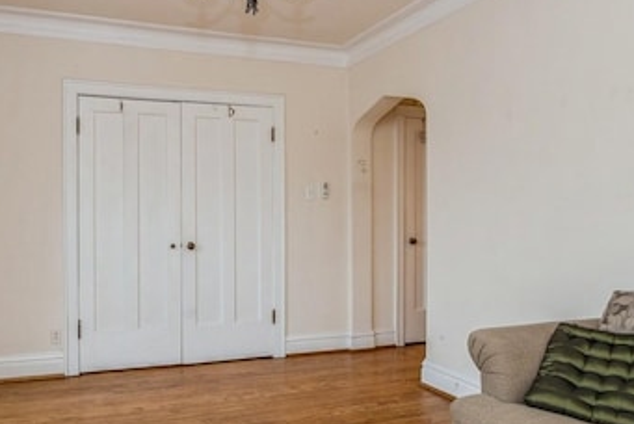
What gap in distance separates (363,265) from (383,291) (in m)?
0.37

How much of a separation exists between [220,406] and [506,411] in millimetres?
1916

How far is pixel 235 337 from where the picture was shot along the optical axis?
4548mm

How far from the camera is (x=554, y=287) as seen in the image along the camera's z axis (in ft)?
10.4

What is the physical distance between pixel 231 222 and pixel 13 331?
190cm

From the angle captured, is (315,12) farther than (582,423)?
Yes

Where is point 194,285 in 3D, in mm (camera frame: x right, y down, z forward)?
(-1035, 611, 4391)

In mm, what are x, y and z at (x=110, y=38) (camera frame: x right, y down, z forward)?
(-1628, -1361, 4081)

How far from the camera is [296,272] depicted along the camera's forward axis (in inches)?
190

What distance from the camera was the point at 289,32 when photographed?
443 cm

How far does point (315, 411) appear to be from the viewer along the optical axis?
3.43 meters

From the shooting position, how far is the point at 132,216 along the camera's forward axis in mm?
4156

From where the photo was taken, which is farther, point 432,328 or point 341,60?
point 341,60

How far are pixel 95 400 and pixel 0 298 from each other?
1.09 m

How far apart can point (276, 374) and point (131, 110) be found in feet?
7.78

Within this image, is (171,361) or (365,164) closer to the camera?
(171,361)

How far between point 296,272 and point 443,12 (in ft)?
7.64

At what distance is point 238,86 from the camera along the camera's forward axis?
4.58 m

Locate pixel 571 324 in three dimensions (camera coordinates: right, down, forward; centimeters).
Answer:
(104, 48, 250)

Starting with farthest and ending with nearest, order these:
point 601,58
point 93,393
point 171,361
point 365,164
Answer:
point 365,164
point 171,361
point 93,393
point 601,58

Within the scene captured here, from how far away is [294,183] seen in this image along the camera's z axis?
15.8 feet

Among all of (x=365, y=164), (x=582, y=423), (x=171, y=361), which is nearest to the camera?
(x=582, y=423)

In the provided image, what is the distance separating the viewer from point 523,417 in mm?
2119
